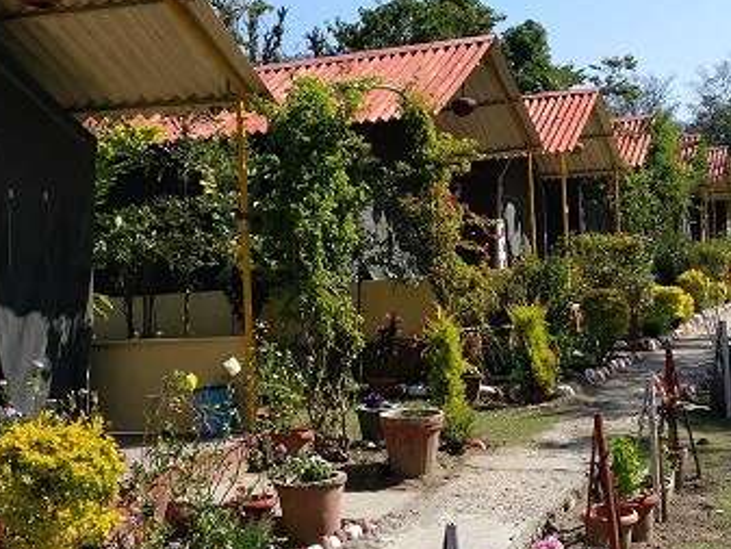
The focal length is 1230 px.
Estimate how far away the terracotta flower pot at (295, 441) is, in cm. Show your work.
Endpoints: (269, 442), (315, 438)
Real size ≈ 35.9 cm
Apparent size = √((315 − 269)² + (442 − 438)²) = 46 px
Distance from the camera = focal length × real size ÷ apparent size = 1230 × 35.9 ÷ 46 = 959.9 cm
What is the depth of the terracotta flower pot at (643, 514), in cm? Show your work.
Endpoints: (640, 493), (649, 541)
Real size ≈ 31.9 cm
Apparent size = √((649 − 640)² + (541 − 493)²) = 49 px
Distance from the camera = focal length × real size ÷ apparent size = 1230 × 31.9 ÷ 49 = 800.8 cm
